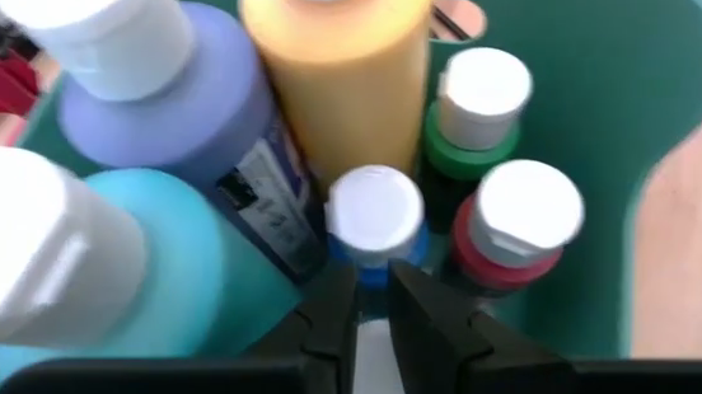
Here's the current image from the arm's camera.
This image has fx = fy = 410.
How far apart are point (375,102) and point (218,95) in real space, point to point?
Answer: Somewhere around 42 mm.
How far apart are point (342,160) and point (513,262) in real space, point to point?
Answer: Somewhere around 61 mm.
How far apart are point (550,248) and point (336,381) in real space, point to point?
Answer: Somewhere around 74 mm.
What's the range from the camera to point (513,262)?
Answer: Close to 120 mm.
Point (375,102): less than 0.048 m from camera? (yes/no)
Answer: No
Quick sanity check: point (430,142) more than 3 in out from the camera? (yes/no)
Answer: Yes
